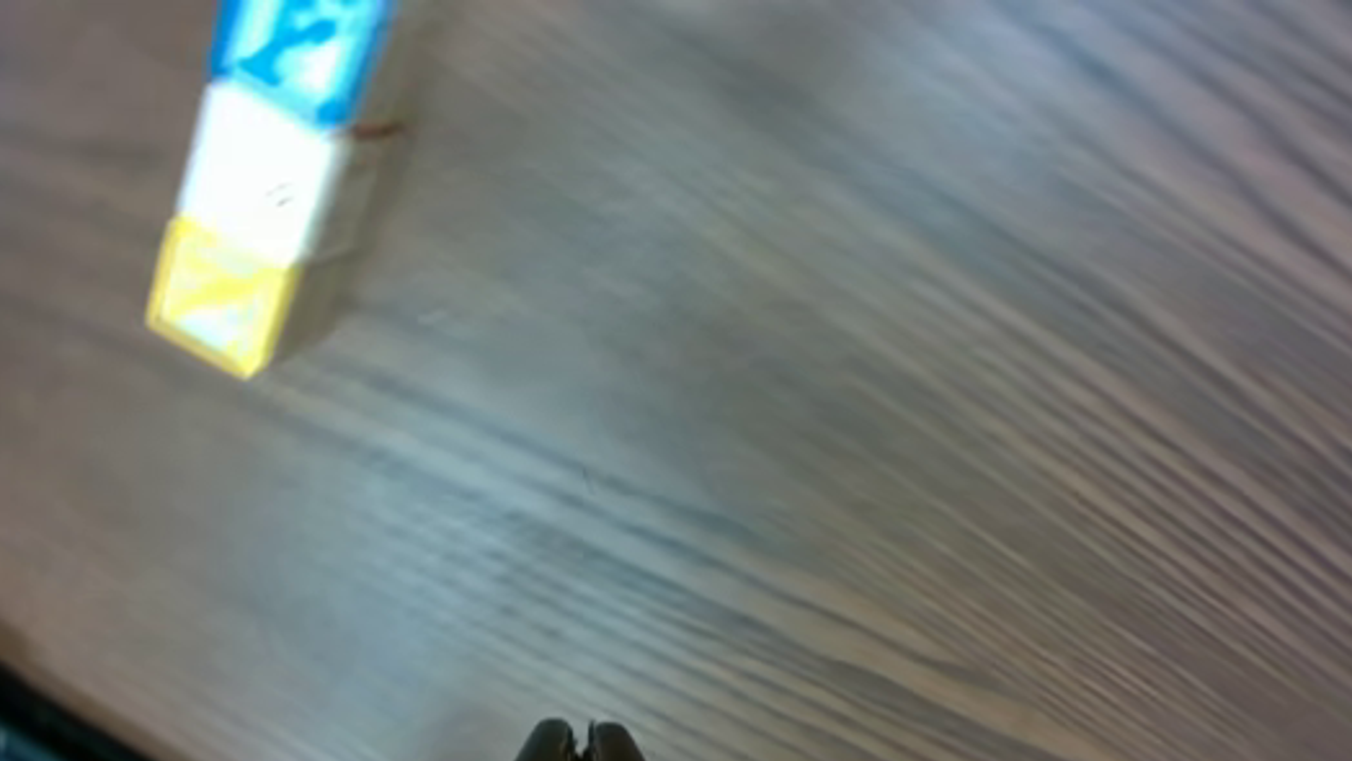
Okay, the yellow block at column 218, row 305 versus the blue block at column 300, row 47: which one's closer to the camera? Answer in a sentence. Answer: Comparing the yellow block at column 218, row 305 with the blue block at column 300, row 47, the nearer to the camera is the blue block.
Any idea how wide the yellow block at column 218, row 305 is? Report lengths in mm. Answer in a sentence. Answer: The yellow block at column 218, row 305 is roughly 32 mm across.
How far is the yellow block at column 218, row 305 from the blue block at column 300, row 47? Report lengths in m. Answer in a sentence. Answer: The 3D distance between the yellow block at column 218, row 305 and the blue block at column 300, row 47 comes to 0.061 m.
